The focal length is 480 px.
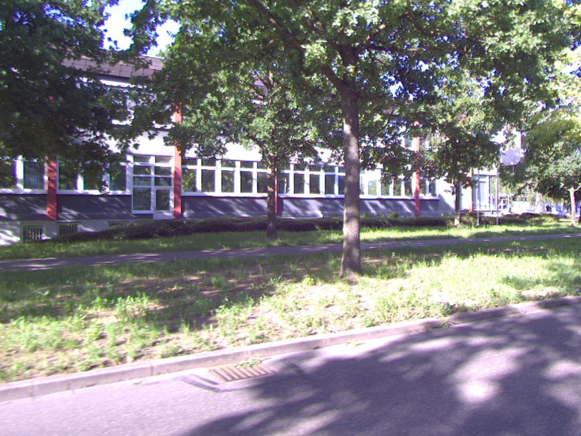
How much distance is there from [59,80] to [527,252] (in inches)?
564

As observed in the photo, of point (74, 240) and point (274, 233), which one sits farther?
point (274, 233)

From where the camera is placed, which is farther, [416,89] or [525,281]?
[416,89]

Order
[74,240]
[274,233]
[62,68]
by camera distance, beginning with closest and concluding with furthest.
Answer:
[62,68]
[74,240]
[274,233]

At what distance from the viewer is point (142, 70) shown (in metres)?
9.04

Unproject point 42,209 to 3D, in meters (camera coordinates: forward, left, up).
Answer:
(22.15, 11.34, 0.40)

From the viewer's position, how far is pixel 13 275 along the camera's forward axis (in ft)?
29.4

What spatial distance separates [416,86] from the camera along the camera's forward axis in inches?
524

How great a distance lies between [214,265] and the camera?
10.8 m

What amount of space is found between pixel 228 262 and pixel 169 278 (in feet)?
8.12

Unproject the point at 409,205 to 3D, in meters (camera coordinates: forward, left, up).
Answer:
(35.08, -8.67, 0.85)

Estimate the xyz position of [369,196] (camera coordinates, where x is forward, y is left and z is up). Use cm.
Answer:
(3299, -538, 144)

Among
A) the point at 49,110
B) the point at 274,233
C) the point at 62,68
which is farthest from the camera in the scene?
the point at 274,233

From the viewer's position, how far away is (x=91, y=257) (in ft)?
39.3

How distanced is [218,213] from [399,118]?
555 inches

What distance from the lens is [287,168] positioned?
29.4 meters

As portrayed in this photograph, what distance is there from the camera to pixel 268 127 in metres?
19.5

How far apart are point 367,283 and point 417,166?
22.6 meters

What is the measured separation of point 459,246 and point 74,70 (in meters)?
13.1

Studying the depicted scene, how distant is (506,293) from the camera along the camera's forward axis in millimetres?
7799

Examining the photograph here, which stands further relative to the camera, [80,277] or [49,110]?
[49,110]

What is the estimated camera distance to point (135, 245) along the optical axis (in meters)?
14.3

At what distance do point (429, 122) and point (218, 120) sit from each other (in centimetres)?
741
